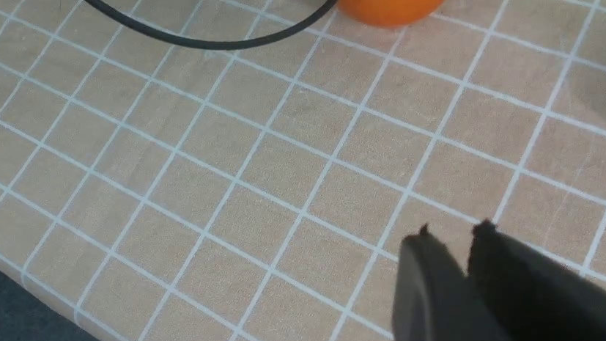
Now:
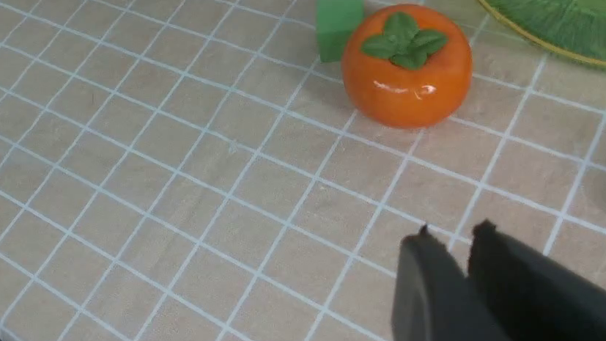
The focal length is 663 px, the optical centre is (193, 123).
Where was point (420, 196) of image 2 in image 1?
[401, 97]
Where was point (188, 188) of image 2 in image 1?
[163, 95]
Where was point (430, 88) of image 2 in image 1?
out of view
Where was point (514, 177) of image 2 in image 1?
[497, 75]
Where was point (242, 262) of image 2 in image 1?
[219, 169]
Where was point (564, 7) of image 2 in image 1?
out of view
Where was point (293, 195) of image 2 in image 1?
[271, 99]
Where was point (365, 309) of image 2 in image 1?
[344, 211]
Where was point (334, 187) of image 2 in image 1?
[313, 90]
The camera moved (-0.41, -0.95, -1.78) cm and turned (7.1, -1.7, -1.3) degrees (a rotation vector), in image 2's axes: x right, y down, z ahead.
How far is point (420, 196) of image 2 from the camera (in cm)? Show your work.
Same point in image 1: (401, 97)
Lens distortion: small
Corrected for the turn = (401, 97) rotated by (-7.1, 1.7, 1.3) degrees = (423, 184)
Parallax in y = 184 - 196 = -12 px
Pixels from centre = 184 - 123 = 61 px
Depth = (focal length × move down - pixels from centre × move ahead) / parallax = (663 × (-0.95) - 61 × (-1.78)) / (-12) = (-629.85 - (-108.58)) / (-12) = -521.27 / (-12) = 43.4 cm
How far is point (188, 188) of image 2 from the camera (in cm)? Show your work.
Same point in image 1: (163, 95)
Lens distortion: small
Corrected for the turn = (163, 95) rotated by (-7.1, 1.7, 1.3) degrees = (182, 177)
Parallax in y = 177 - 188 = -11 px
Pixels from centre = 177 - 123 = 54 px
Depth = (focal length × move down - pixels from centre × move ahead) / parallax = (663 × (-0.95) - 54 × (-1.78)) / (-11) = (-629.85 - (-96.12)) / (-11) = -533.73 / (-11) = 48.5 cm
